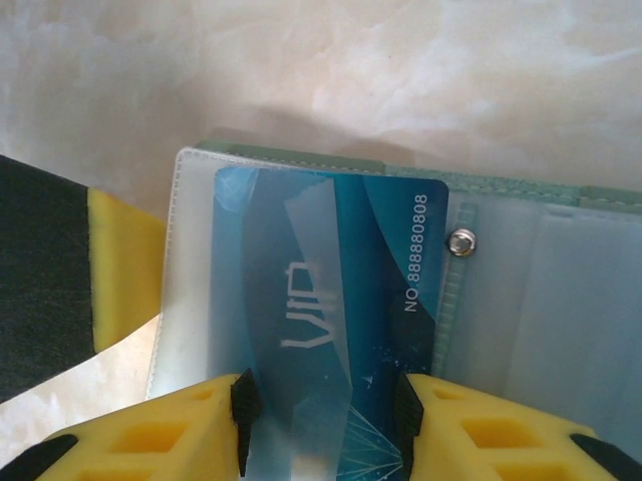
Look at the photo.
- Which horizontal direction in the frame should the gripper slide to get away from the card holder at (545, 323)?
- Left.
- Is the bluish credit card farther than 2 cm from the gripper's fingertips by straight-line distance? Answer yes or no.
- Yes.
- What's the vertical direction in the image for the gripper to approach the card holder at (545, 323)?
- Up.
